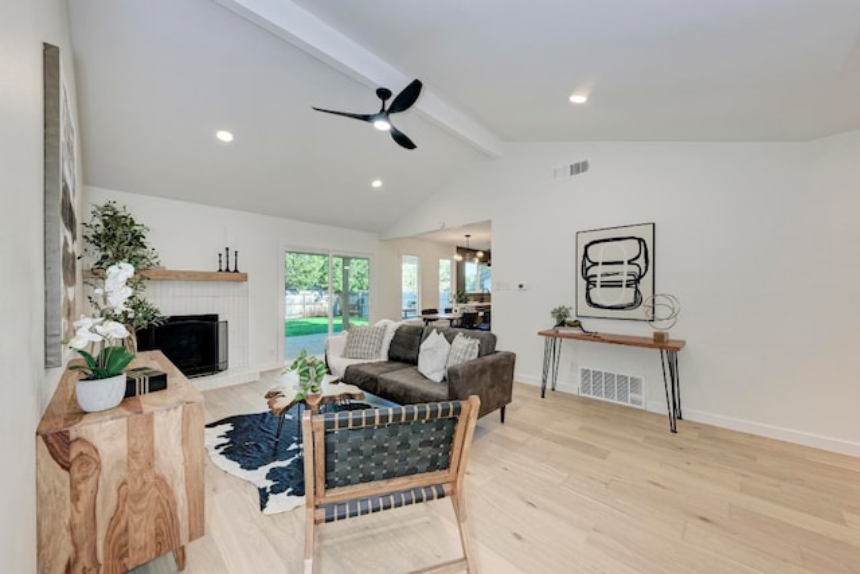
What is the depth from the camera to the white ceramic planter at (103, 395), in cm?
152.6
